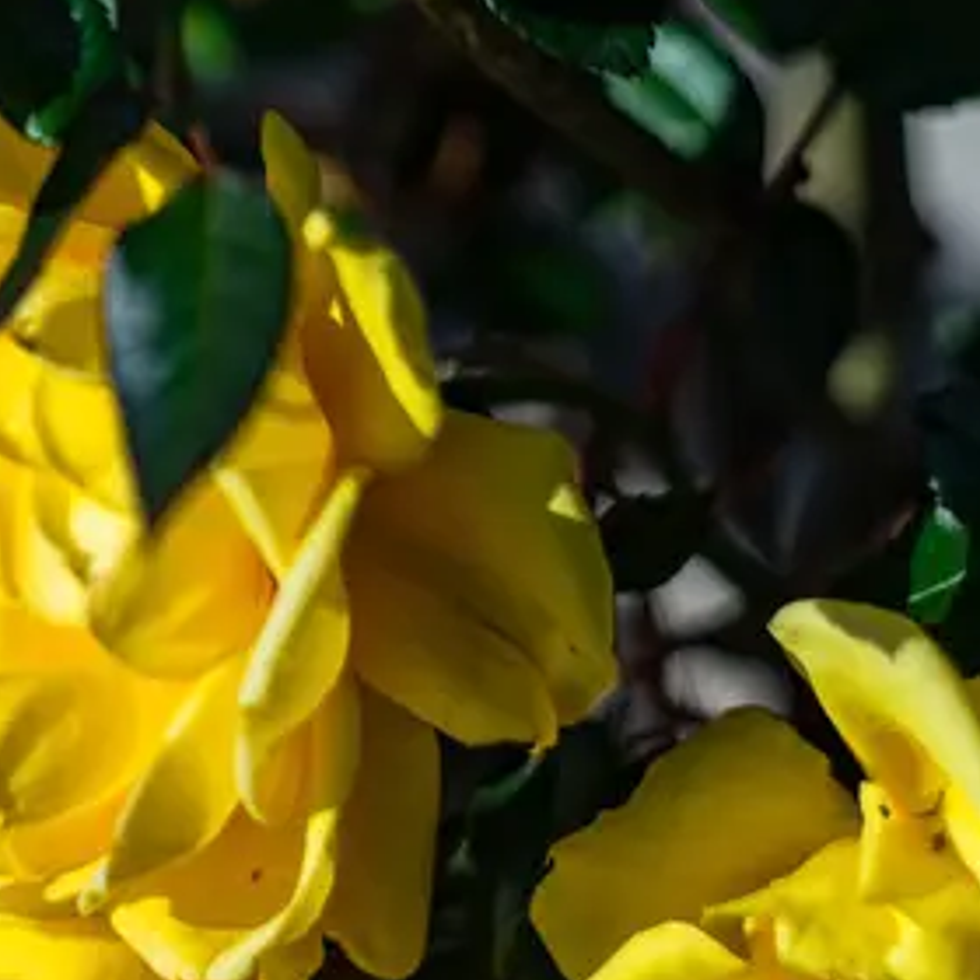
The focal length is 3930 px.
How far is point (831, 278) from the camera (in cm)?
54.7
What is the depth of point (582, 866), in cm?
43.8
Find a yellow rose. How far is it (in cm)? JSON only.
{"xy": [113, 628], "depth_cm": 40.0}
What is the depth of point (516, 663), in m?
0.414
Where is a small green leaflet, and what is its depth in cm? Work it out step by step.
Pixel: (194, 327)
Opposite edges: (152, 519), (225, 173)
Apparent span = sqrt((225 - 152)^2 + (519 - 173)^2) = 354 px
Physical span ≈ 3.4 cm
Distance from the camera = focal length * physical span / apparent span = 3930 * 3.4 / 354 = 37.7 cm
